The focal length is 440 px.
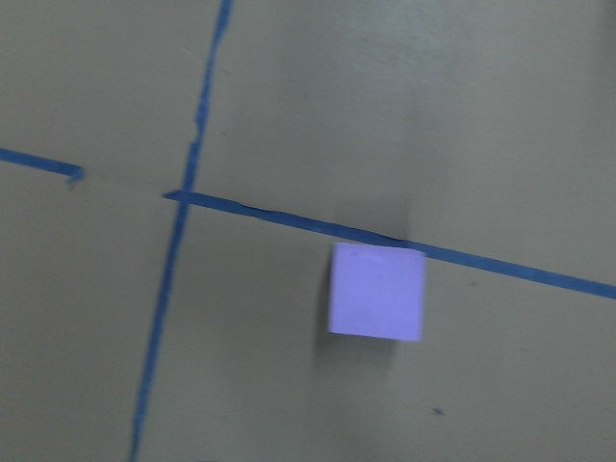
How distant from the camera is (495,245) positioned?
1.155ft

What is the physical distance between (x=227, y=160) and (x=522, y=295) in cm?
25.8

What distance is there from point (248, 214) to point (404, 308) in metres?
0.145

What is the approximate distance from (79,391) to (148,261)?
12.2 cm

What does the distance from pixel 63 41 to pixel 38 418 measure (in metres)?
0.312

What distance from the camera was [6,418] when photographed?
1.203 feet

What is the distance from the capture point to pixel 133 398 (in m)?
0.364

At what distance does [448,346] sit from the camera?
354 mm

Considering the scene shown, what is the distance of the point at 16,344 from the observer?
367mm

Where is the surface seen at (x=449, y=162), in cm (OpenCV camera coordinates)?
(11.1, -5.4, 35.4)

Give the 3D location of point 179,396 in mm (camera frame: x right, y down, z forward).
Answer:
(-106, 136, 363)

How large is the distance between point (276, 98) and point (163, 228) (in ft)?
0.461

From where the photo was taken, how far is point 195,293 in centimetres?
36.2

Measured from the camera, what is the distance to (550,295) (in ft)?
1.148

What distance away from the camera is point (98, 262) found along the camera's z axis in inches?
14.40

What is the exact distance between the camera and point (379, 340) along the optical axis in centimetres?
35.6

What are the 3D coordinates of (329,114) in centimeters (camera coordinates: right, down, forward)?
(1.6, -9.3, 35.8)

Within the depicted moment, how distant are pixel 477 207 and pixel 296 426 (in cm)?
22.8
